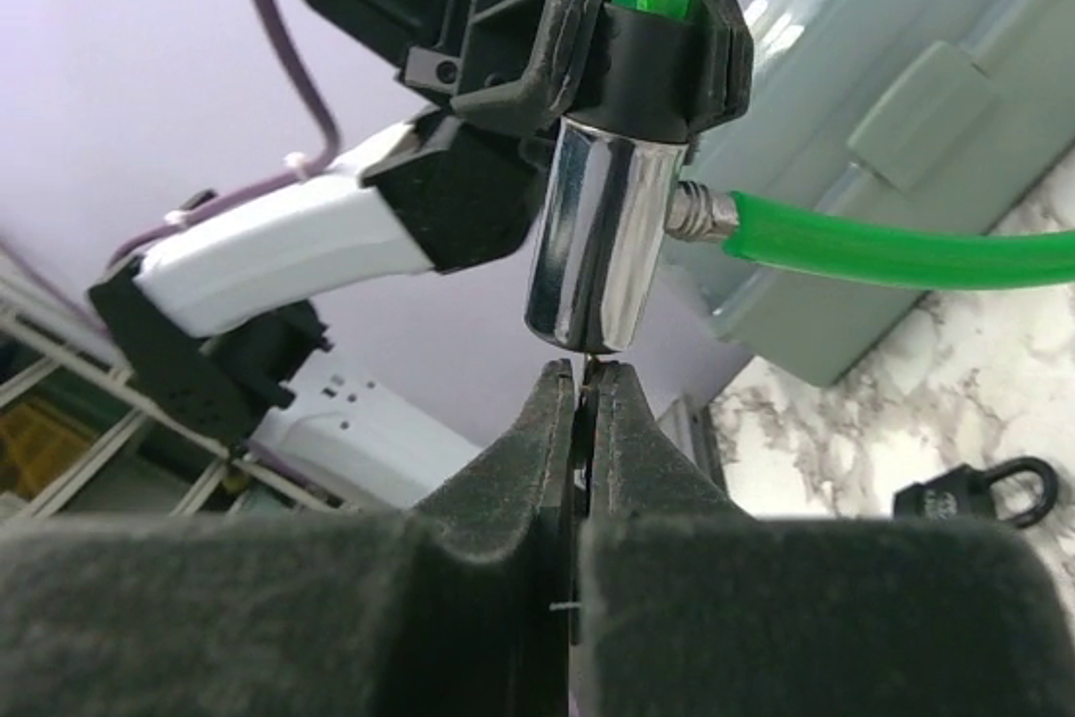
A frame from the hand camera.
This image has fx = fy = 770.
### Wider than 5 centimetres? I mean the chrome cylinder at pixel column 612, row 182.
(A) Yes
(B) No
(B)

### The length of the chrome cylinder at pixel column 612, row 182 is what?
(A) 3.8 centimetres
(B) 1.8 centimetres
(A)

